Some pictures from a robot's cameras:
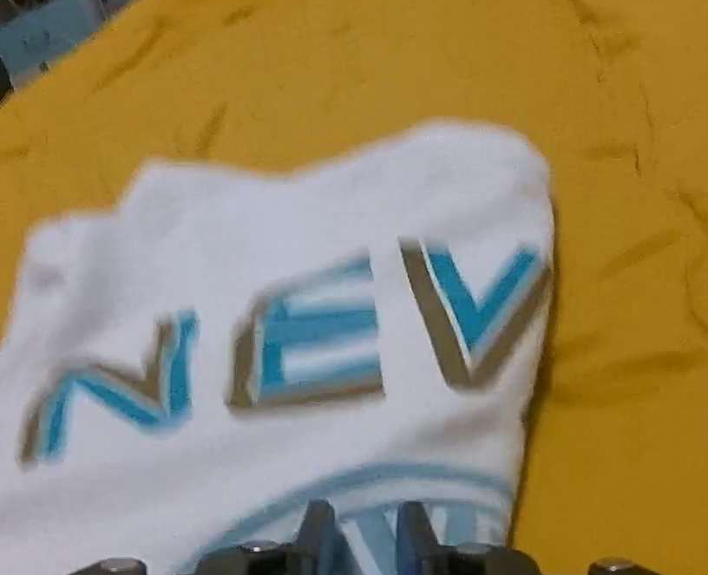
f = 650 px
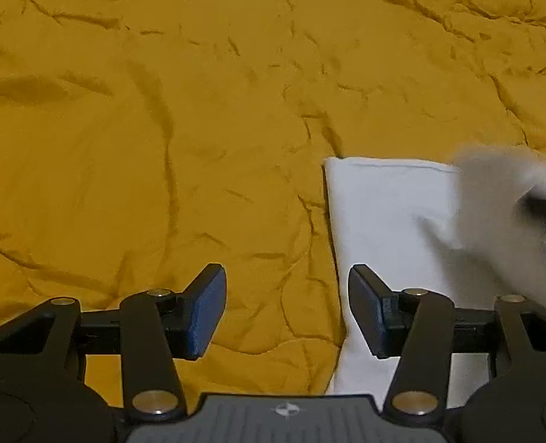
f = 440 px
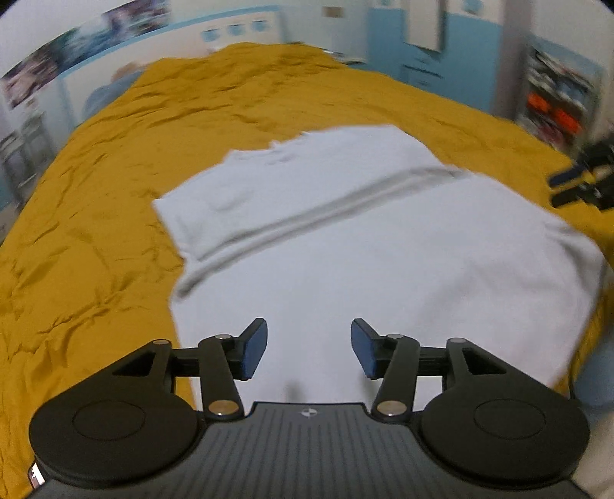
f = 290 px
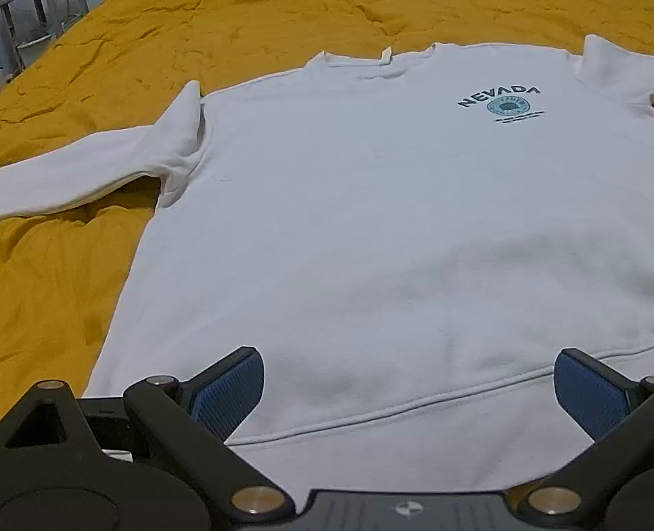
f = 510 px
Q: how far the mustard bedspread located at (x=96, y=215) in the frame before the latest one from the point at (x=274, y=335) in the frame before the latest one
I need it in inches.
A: 18.5 in.
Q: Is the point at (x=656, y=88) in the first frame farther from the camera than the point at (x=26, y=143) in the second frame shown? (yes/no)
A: Yes.
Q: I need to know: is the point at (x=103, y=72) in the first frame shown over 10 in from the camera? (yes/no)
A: Yes.
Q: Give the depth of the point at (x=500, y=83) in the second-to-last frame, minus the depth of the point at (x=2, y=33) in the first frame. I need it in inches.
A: -23.9 in.
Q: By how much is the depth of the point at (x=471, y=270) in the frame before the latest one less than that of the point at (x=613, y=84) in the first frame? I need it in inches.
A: 5.2 in.
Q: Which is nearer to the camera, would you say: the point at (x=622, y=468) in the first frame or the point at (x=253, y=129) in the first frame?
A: The point at (x=622, y=468) in the first frame.
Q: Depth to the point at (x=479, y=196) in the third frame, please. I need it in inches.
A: 14.2 in.
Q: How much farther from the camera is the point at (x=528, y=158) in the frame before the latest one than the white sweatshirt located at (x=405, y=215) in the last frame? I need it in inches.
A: 5.5 in.
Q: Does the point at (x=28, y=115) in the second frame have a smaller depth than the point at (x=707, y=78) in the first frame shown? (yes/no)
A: Yes.
